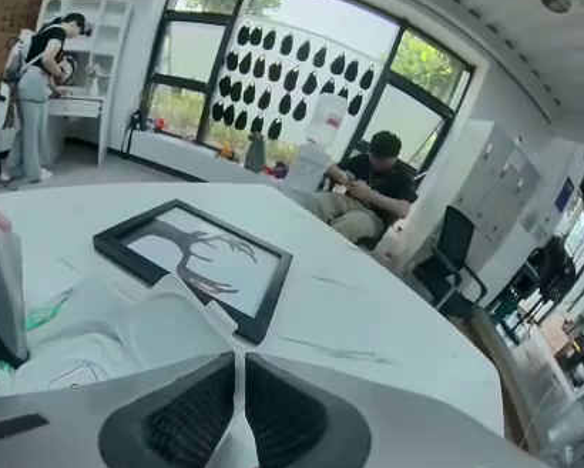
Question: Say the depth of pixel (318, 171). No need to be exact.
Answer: 2.0 meters.

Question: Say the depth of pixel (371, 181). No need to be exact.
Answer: 1.7 meters.

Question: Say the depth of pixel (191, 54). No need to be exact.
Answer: 2.0 meters.

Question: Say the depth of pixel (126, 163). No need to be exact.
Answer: 2.1 meters.

